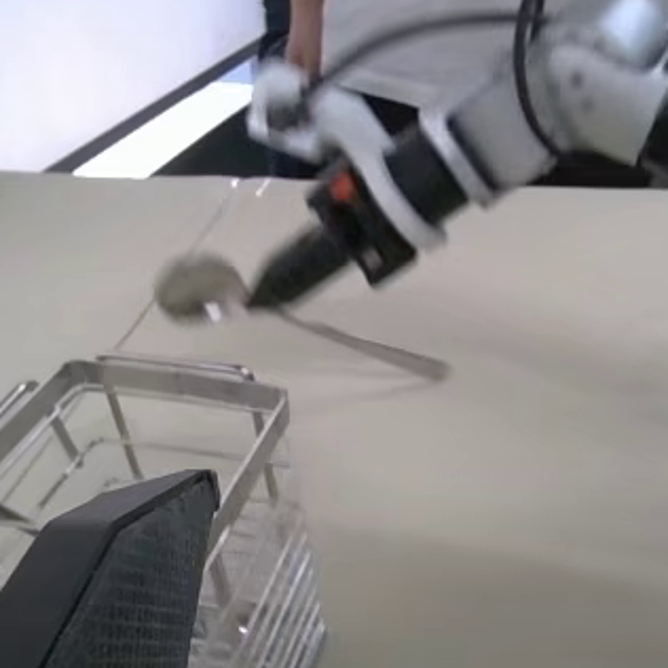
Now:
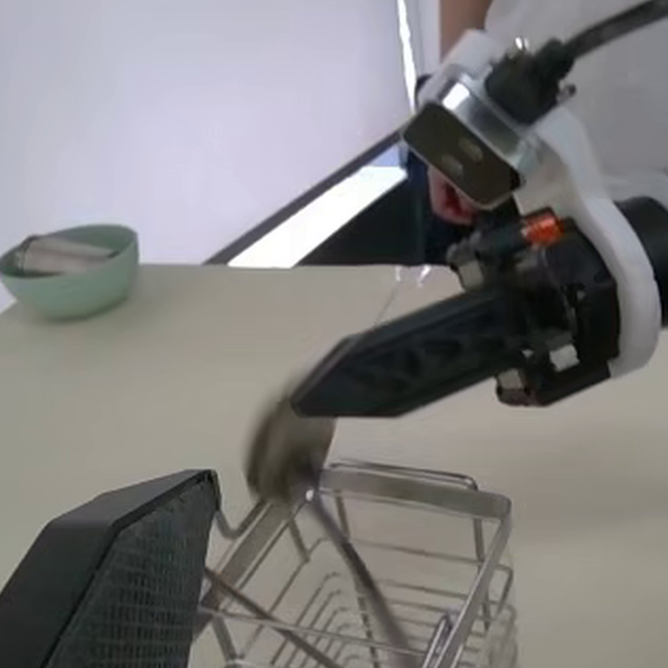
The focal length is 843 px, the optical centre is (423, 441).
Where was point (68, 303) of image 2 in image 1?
out of view
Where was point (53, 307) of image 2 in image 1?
out of view
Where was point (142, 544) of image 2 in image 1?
on the gripper
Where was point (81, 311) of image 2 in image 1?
out of view
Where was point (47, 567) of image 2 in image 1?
on the gripper
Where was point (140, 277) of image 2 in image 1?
out of view
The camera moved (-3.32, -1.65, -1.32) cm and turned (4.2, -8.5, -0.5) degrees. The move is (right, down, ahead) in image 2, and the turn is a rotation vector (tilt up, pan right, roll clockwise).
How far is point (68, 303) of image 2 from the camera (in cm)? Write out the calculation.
Match in image 1: out of view, so can't triangulate
Estimated depth ≈ 77.1 cm
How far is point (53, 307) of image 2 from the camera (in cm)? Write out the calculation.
Match in image 1: out of view, so can't triangulate
Estimated depth ≈ 77.1 cm
